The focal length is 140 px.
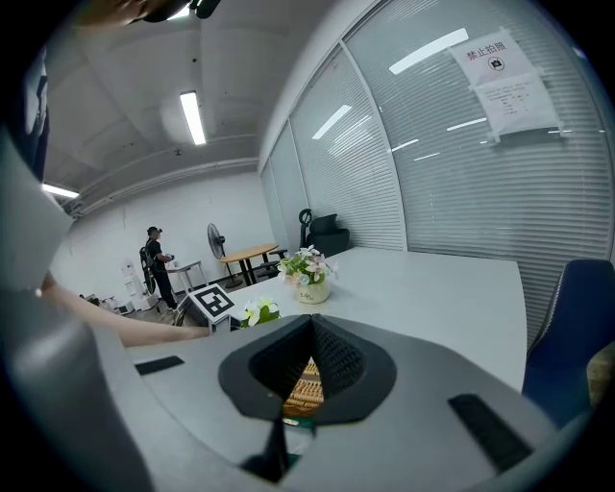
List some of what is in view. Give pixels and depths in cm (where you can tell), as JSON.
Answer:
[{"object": "white notice", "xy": [504, 83]}, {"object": "pink-and-white posy", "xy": [306, 269], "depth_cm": 46.3}]

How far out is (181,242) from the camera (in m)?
2.798

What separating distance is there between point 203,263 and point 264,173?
2.577 metres

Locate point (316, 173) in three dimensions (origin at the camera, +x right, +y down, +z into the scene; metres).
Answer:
(0.063, -0.700, 1.360)

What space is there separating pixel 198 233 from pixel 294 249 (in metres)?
2.467

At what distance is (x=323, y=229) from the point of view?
1271mm

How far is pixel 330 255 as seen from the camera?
3.982 feet

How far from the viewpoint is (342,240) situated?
44.14 inches

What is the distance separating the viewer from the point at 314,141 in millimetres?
1233

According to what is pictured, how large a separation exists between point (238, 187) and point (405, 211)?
361.6 centimetres

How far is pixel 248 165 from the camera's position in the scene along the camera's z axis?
10.780 feet

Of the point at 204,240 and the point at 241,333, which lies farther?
the point at 204,240

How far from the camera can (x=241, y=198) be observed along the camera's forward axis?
3.289 metres

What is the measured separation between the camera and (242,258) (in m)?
1.886

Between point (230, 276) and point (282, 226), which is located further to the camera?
point (230, 276)

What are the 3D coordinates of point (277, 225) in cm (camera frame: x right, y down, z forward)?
(-70.6, -39.5, 304.2)

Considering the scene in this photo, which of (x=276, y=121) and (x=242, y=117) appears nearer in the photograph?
(x=276, y=121)

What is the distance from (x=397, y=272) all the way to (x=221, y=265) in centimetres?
366.5
